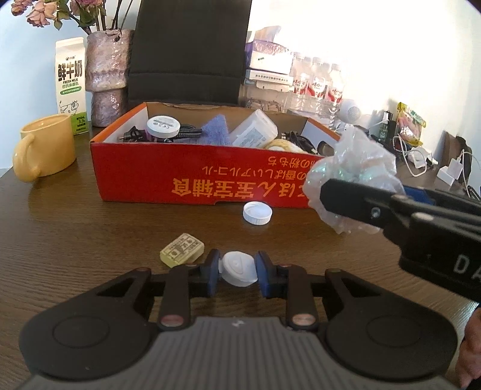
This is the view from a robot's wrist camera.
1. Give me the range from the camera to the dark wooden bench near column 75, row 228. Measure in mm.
181 millimeters from the camera.
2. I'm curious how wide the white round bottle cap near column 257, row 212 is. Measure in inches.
That'd be about 1.2 inches.
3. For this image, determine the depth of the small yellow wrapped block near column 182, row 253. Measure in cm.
Its depth is about 16.7 centimeters.
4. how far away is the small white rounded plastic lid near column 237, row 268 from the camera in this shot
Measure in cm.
13.5 centimeters, roughly.
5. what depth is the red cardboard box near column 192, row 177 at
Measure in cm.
The camera is 21.9 centimeters from the red cardboard box near column 192, row 177.
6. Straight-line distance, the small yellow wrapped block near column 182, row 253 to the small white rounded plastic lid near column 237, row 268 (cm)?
Just about 5.4 centimeters.
